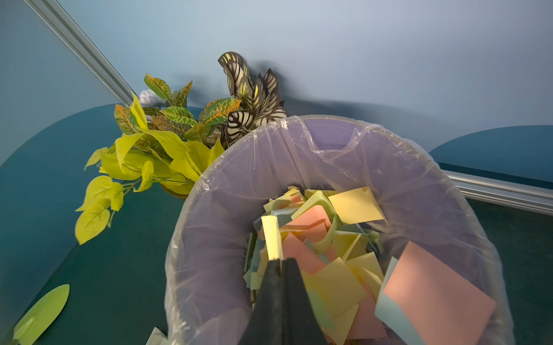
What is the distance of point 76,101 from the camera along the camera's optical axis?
17.66 inches

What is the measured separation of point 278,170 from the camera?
0.898 feet

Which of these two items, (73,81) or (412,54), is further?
(73,81)

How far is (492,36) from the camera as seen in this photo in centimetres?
22.2

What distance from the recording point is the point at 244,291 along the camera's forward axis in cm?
24.9

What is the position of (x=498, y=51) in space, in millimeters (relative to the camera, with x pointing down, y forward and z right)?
(-127, 231, 267)

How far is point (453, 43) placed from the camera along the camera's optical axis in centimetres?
23.8

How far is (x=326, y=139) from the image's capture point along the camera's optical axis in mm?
233

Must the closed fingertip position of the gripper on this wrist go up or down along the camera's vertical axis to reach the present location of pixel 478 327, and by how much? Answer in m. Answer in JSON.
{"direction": "down", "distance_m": 0.041}

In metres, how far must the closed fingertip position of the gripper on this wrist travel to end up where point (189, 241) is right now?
0.11

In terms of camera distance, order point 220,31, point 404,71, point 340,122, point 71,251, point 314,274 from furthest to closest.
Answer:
point 71,251 > point 220,31 > point 404,71 > point 314,274 > point 340,122

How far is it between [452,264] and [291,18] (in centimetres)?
31.2

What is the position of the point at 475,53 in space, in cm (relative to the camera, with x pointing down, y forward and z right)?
(-12.9, 23.9, 24.8)

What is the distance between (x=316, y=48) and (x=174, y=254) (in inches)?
12.01

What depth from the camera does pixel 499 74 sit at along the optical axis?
248mm

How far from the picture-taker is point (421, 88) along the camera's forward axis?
0.965ft

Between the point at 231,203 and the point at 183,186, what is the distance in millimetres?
139

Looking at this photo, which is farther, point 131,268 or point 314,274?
point 131,268

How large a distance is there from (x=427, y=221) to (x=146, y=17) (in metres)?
0.49

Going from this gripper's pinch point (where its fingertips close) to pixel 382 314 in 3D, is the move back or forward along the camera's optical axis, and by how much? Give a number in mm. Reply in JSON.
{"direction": "forward", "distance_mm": 74}

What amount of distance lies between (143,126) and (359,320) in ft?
1.26

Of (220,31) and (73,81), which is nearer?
(220,31)

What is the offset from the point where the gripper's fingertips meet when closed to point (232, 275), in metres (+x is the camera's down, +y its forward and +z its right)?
(0.074, 0.139, -0.054)

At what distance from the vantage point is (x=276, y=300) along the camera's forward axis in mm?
71

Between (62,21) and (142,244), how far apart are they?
1.510ft

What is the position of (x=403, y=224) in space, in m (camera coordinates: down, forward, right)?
(0.062, 0.217, 0.143)

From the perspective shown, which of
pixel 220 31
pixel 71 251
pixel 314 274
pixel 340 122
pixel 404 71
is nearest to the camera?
pixel 340 122
